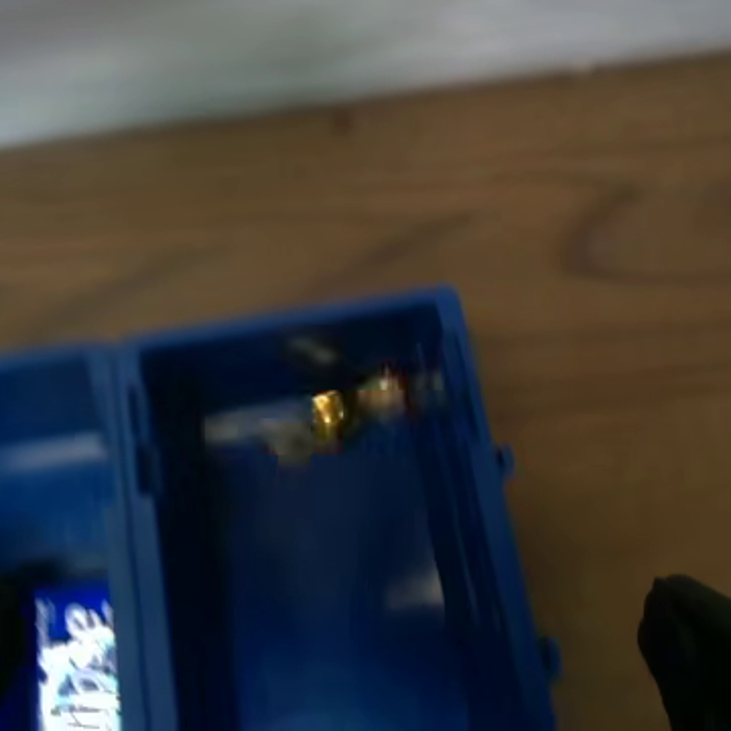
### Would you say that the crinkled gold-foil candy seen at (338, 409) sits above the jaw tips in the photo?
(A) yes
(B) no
(A)

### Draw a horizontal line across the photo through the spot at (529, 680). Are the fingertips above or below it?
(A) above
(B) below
(A)

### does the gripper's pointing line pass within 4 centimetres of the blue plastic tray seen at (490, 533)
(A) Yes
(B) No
(B)

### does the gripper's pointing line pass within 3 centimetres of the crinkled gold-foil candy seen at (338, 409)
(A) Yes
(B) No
(B)

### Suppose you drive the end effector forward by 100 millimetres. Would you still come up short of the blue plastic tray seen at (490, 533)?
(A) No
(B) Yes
(A)

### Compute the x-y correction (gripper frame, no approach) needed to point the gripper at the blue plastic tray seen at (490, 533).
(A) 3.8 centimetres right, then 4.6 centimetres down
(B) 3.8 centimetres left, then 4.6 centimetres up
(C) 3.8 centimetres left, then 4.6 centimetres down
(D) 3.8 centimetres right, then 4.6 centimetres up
(A)

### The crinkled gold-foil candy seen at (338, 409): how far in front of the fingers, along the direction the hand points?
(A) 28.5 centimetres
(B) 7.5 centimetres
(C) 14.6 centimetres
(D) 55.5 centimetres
(C)

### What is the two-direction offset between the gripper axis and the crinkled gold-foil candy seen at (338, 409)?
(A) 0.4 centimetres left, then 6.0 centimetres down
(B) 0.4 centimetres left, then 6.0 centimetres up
(A)

